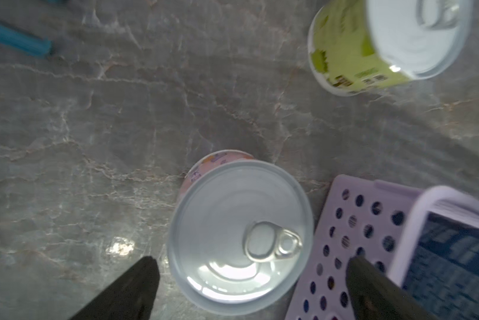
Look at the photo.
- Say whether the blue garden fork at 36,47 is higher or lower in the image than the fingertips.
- higher
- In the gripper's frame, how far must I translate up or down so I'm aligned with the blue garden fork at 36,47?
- 8.8 centimeters up
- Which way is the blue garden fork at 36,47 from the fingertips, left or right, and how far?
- 12.7 centimeters to the left
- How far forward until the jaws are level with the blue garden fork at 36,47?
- 7.1 centimeters
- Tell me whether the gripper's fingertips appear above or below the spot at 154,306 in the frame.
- above
